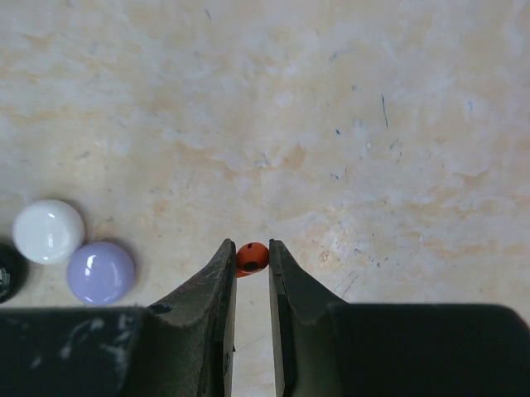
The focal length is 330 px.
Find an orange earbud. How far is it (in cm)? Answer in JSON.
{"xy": [252, 255], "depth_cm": 13.8}
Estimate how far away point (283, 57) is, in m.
0.245
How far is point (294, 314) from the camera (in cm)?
6.7
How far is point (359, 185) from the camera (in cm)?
25.2
